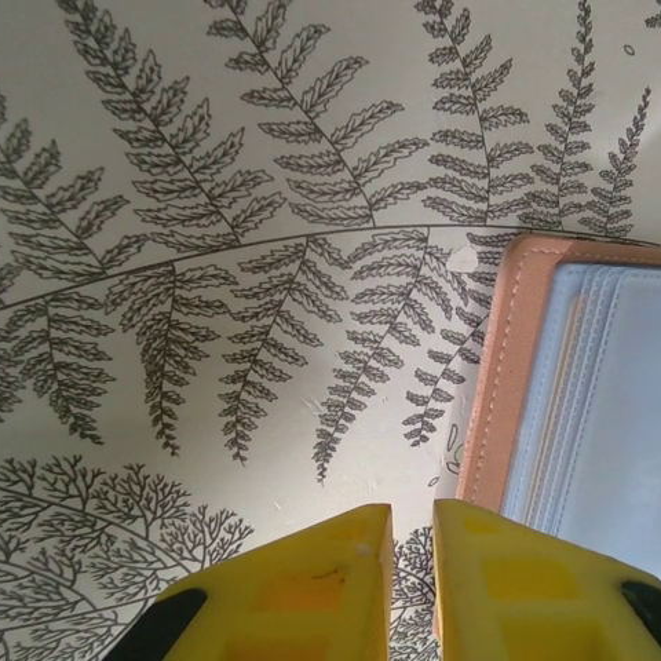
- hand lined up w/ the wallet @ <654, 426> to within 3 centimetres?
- No
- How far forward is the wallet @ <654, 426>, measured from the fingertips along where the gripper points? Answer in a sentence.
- Measured along the approach axis, the fingertips are short of the wallet @ <654, 426> by 41 millimetres.
